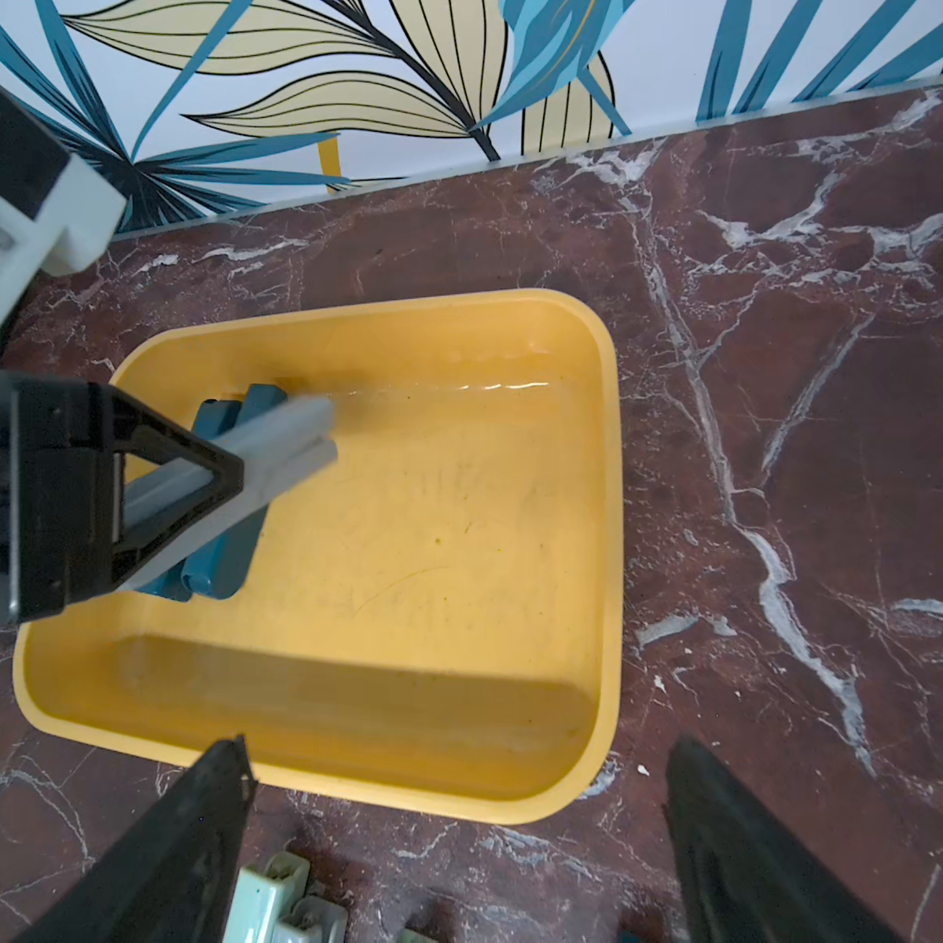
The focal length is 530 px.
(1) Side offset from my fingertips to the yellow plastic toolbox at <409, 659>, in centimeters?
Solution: Left by 2.7 cm.
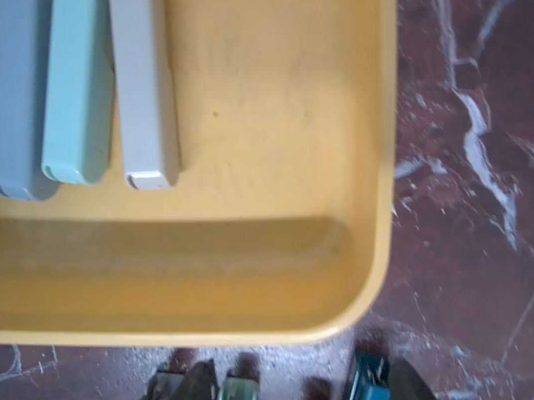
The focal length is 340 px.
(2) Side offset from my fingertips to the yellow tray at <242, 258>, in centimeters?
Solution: Left by 4.4 cm.
